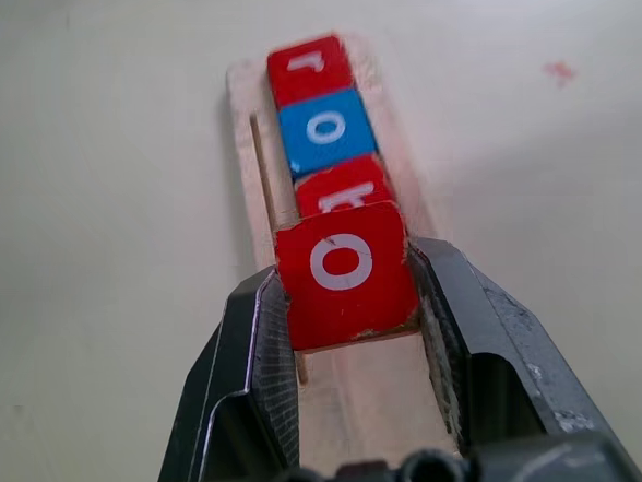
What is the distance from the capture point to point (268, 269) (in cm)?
10.2

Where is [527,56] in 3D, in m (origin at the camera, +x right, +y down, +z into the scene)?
(0.084, -0.075, 0.178)

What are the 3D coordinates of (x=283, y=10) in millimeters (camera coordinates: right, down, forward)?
(-18, -107, 200)

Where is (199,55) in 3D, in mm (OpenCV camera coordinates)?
(-54, -83, 191)

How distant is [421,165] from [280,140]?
53 mm

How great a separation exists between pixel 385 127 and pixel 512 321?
10.7cm

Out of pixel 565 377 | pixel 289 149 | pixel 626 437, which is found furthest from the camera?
pixel 289 149

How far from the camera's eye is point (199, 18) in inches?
7.93

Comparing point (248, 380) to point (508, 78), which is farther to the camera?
point (508, 78)

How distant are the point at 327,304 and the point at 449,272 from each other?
3.5 cm

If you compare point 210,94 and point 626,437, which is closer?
point 626,437

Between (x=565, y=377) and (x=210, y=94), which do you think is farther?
(x=210, y=94)

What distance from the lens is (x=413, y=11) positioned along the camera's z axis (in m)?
0.191

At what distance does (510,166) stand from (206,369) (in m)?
0.133

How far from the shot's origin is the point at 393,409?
121 millimetres

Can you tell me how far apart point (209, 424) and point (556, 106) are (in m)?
0.169

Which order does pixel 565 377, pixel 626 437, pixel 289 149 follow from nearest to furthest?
pixel 565 377, pixel 626 437, pixel 289 149

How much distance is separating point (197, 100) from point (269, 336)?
0.134 m

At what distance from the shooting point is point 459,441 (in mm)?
71

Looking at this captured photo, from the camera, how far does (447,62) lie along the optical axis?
0.587 ft

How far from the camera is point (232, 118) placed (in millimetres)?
173

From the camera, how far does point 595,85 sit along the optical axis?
0.556 feet

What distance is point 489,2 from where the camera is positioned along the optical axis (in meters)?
0.192
